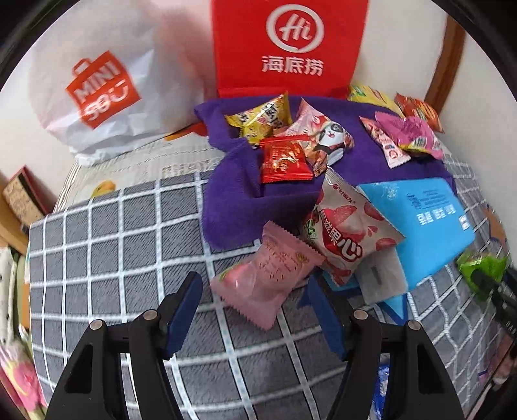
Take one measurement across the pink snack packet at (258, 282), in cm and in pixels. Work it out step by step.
Actual size ~ 6.8 cm
Edges: (236, 310), (295, 236)
Apparent size = sqrt((295 - 236)**2 + (310 - 236)**2) = 95 px
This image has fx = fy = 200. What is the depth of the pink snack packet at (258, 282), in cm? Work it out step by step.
Depth = focal length * actual size / apparent size = 200 * 6.8 / 95 = 14.3 cm
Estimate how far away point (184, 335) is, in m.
0.078
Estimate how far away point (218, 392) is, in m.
0.101
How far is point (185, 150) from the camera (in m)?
0.234
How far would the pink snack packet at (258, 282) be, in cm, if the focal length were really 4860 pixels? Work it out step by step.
Depth = focal length * actual size / apparent size = 4860 * 6.8 / 95 = 347.9 cm
